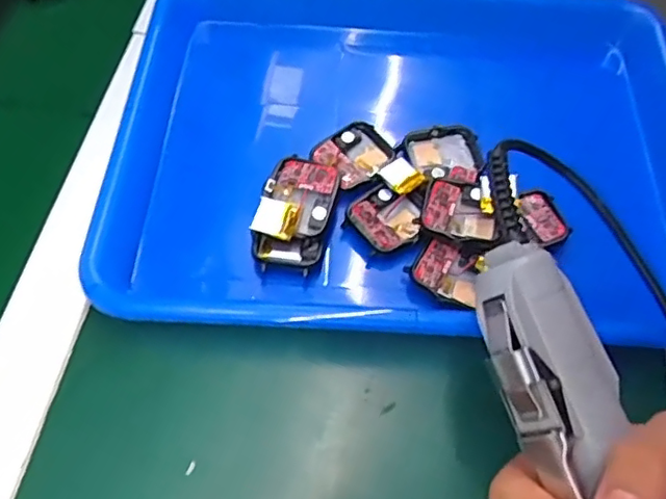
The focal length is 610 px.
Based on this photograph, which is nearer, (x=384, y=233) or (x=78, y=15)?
(x=384, y=233)

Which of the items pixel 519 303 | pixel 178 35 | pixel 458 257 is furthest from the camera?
pixel 178 35

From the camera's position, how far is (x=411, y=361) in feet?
0.987

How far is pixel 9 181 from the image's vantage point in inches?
16.03

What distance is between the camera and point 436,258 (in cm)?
32.2

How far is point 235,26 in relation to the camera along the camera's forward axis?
1.398ft

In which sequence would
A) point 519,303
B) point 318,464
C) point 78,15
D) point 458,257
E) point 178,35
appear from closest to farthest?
point 519,303 → point 318,464 → point 458,257 → point 178,35 → point 78,15

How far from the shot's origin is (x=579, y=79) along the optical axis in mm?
445

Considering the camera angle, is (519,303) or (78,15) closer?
(519,303)

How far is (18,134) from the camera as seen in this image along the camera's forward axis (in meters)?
0.398

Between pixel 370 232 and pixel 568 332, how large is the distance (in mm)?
125

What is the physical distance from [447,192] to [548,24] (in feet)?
0.544

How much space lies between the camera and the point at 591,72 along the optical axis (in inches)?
17.29

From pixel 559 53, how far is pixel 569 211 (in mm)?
153

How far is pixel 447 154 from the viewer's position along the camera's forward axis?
36.6 centimetres

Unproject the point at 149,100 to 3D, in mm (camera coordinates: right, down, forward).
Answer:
(-109, -89, 363)

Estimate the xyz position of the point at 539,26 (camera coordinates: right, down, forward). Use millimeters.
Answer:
(139, -150, 411)

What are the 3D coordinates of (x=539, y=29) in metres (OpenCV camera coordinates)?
(0.140, -0.149, 0.414)

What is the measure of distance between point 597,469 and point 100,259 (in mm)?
235

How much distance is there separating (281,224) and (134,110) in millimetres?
115

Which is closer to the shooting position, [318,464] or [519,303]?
[519,303]

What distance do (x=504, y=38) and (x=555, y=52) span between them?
0.039m

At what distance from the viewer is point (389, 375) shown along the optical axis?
0.994ft
